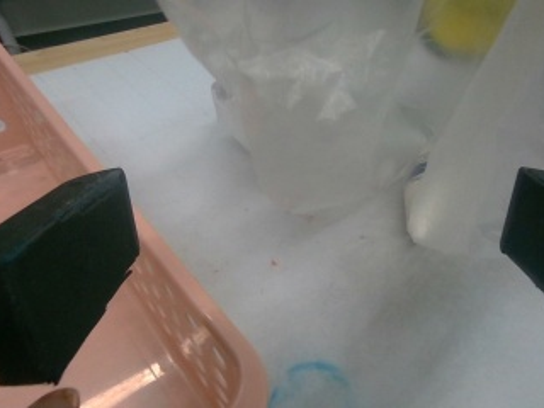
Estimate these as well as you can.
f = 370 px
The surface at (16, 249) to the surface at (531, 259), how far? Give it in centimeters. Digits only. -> 9.6
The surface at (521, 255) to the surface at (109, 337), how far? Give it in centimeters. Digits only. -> 18.4
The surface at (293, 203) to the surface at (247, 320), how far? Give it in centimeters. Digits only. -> 8.0
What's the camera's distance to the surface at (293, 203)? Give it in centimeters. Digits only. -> 24.1
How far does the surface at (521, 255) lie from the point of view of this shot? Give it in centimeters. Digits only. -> 7.9
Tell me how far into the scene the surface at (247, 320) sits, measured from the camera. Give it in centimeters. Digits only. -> 20.1
